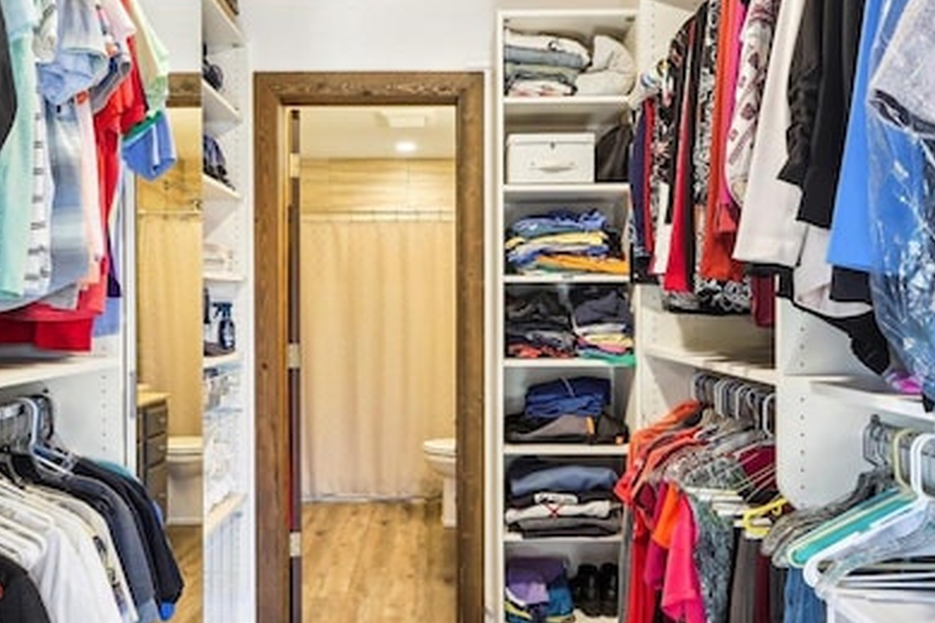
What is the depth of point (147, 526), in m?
1.687
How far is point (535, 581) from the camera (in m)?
2.846
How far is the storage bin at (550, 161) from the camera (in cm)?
270.9
